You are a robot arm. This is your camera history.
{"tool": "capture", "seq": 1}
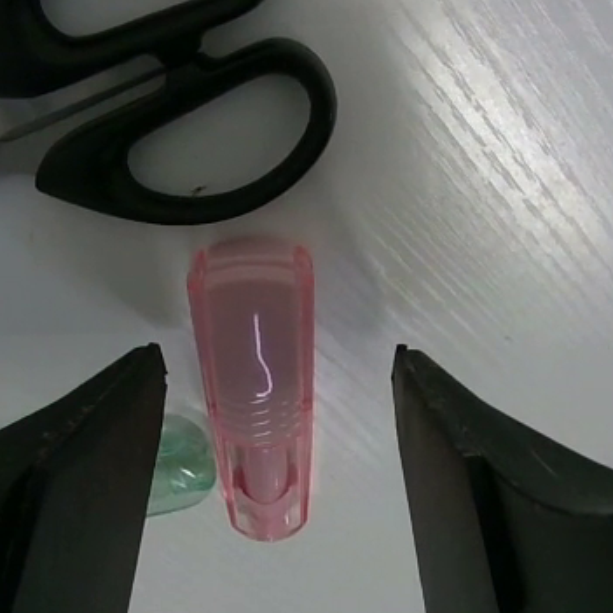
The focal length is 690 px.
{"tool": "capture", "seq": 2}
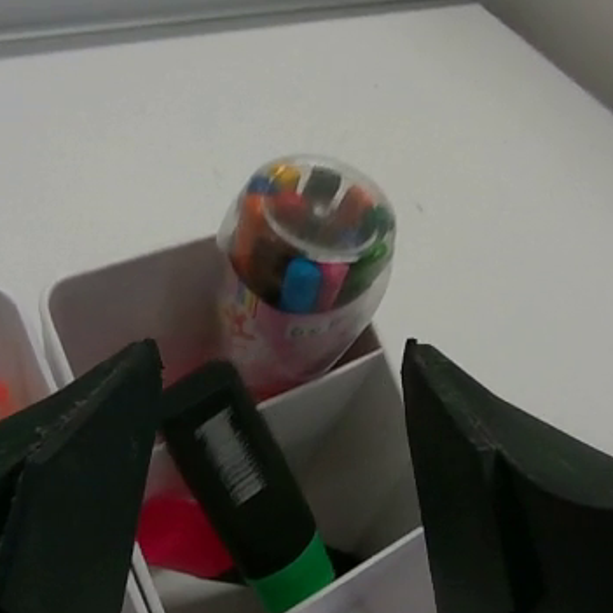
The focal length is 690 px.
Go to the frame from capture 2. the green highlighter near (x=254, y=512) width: 2.5 cm.
